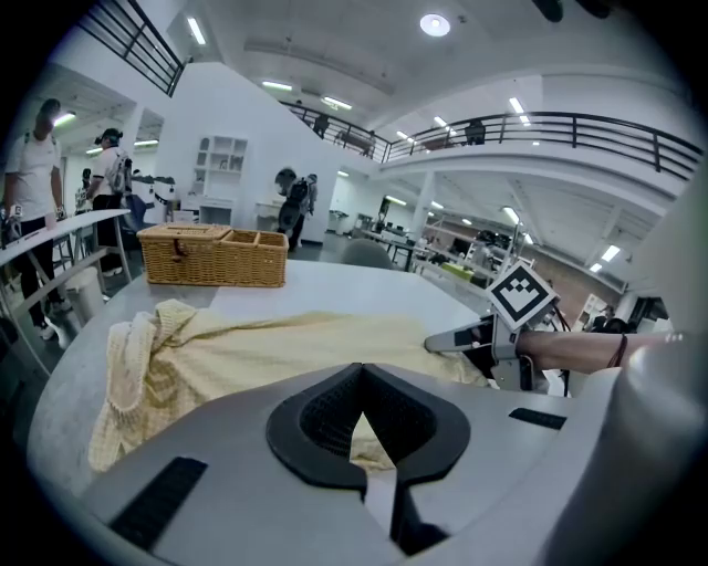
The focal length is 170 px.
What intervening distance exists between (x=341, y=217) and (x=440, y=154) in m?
4.20

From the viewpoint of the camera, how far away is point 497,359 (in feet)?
0.55

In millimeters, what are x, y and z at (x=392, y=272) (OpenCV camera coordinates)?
(136, -36, 683)

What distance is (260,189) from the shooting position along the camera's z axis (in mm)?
2795

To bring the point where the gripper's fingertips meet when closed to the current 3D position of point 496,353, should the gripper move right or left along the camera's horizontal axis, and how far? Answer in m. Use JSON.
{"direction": "right", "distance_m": 0.162}

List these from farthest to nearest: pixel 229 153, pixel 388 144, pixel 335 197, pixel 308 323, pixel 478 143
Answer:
pixel 335 197, pixel 388 144, pixel 478 143, pixel 229 153, pixel 308 323

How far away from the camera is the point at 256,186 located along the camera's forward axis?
8.928ft

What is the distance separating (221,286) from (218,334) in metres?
0.17

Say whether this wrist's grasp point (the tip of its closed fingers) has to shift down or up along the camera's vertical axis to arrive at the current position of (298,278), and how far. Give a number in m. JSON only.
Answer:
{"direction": "up", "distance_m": 0.061}

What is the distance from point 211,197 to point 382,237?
2.97 m

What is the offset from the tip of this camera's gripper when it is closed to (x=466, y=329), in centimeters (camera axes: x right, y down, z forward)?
(14.6, 1.7, 10.2)

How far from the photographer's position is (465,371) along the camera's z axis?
0.724 ft

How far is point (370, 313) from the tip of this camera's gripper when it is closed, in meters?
0.25

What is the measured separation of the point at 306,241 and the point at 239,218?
5.042 ft

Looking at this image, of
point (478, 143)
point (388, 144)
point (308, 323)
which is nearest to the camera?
point (308, 323)

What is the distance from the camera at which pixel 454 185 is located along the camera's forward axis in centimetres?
408.3

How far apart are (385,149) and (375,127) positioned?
93.77 inches

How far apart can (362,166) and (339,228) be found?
8.033ft

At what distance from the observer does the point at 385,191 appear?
6.48m

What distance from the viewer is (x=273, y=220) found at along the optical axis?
3008 mm

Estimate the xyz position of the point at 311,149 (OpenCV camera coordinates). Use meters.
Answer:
(-0.998, -2.743, 2.883)

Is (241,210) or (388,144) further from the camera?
(388,144)

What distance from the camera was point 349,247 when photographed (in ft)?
2.84

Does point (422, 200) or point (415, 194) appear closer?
point (422, 200)

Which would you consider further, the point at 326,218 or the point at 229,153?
the point at 326,218

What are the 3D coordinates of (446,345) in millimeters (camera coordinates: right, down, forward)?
(133, 99, 231)

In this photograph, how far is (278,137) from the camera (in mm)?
2474
